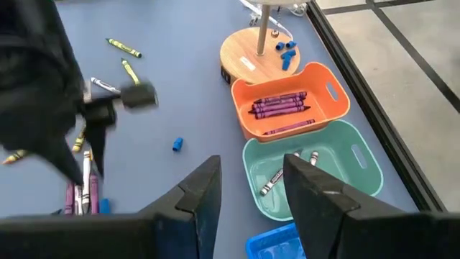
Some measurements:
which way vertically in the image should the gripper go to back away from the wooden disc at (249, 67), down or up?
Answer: down
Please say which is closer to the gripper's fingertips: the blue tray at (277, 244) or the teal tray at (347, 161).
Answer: the blue tray
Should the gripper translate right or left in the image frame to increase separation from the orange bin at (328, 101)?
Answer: left
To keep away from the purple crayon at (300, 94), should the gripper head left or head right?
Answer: left
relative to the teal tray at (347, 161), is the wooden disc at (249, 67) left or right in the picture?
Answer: left
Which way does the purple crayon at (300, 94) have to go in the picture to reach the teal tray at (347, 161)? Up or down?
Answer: down
